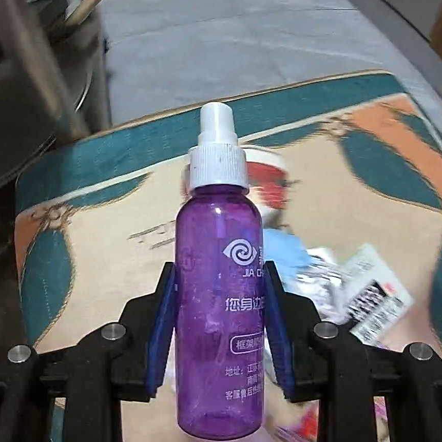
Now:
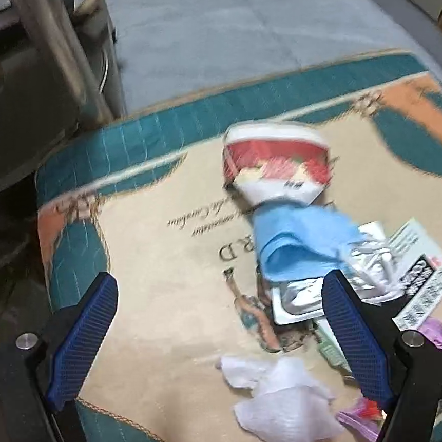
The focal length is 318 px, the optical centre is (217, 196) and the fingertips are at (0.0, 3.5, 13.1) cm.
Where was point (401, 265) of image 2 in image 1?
[350, 290]
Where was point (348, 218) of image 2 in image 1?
[301, 242]
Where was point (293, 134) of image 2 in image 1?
[251, 157]
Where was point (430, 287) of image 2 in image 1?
[379, 313]
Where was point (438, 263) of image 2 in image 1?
[392, 289]
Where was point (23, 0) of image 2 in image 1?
out of view
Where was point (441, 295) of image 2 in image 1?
[392, 322]
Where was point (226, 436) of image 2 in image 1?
[172, 440]
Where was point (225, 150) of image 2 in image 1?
[184, 170]
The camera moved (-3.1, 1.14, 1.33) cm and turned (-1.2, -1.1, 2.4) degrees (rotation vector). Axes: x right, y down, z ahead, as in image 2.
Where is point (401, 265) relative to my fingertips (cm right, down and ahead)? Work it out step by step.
Match in image 1: (350, 290)
Lens distortion: too large to triangulate
Depth by eye ~ 21.8 cm
Right of the camera ~ 14.6 cm
Down from the camera ~ 5.5 cm
Offset = (right, down, depth) - fingertips = (14.6, 5.5, 21.8) - (0.0, 3.5, 13.1) = (14.6, 2.0, 8.7) cm
Between the fingers? no
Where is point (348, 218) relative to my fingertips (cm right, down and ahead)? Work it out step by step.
Match in image 1: (301, 242)
Lens distortion: too large to triangulate
Depth by eye ~ 23.5 cm
Right of the camera ~ 10.3 cm
Down from the camera ~ 1.8 cm
Offset = (right, down, depth) - fingertips = (10.3, 1.8, 23.5) - (0.0, 3.5, 13.1) = (10.3, -1.7, 10.4) cm
Between the fingers? no
